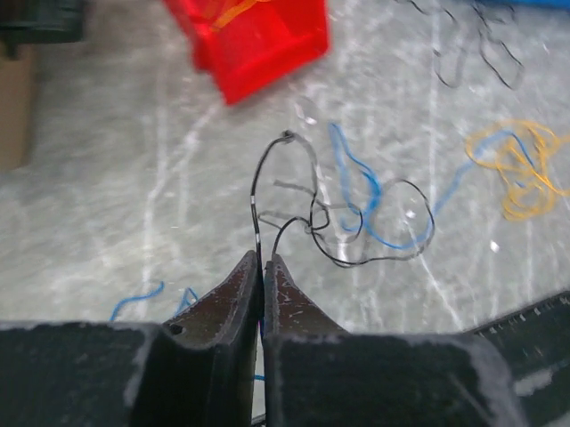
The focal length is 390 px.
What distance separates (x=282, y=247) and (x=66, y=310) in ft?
0.644

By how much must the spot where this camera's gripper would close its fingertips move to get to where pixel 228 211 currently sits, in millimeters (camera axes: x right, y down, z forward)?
(-46, -21, 214)

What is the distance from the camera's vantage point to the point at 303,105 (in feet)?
1.294

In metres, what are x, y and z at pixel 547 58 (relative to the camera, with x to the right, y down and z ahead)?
(0.326, -0.193, 0.477)

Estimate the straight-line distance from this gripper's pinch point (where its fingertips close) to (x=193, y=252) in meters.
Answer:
0.216

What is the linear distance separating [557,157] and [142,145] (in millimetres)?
472

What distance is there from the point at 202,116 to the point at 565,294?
44.7 centimetres

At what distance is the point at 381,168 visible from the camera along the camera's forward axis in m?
0.406

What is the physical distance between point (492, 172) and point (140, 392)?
18.85 inches

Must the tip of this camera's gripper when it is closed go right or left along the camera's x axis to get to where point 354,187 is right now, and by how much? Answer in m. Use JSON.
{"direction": "right", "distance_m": 0.079}

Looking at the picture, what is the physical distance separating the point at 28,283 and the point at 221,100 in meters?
0.236

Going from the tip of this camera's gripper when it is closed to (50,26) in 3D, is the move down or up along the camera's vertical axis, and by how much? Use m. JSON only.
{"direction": "up", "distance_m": 0.124}

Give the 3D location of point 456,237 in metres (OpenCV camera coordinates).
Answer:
(0.185, 0.025, 0.415)

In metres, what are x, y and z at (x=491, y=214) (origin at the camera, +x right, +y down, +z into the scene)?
(0.230, 0.001, 0.429)

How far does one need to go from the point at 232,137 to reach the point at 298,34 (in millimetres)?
125

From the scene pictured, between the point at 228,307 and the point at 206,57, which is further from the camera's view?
the point at 206,57

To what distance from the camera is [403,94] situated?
42.3 centimetres

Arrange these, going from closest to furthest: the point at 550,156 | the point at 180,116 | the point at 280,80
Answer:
the point at 180,116
the point at 280,80
the point at 550,156

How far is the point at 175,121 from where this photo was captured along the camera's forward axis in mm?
362

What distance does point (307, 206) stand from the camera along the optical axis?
38.1cm

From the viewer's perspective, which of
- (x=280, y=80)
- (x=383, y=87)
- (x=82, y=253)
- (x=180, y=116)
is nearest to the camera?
(x=82, y=253)

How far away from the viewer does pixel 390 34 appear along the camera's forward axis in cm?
43.0

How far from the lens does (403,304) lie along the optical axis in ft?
1.284

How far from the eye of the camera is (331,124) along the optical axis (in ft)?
1.309

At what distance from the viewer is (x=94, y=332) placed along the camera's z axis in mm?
34

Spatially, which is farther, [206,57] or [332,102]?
[332,102]

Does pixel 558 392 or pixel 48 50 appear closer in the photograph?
pixel 48 50
